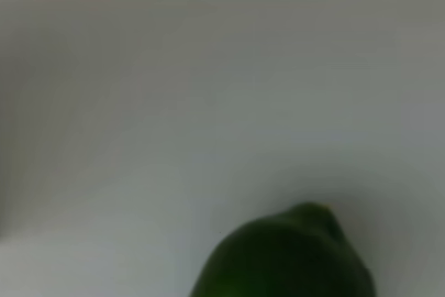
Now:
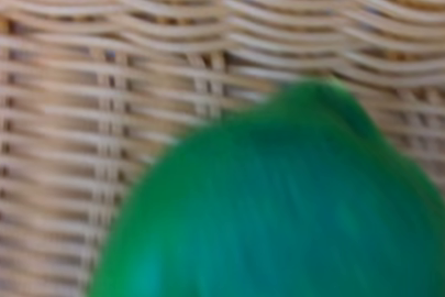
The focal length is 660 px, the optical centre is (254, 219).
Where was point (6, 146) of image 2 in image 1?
out of view
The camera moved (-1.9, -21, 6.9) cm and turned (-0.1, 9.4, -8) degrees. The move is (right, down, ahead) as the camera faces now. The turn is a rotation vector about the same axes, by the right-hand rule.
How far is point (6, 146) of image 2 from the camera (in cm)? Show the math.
Match in image 1: out of view, so can't triangulate
Depth ≈ 16.5 cm
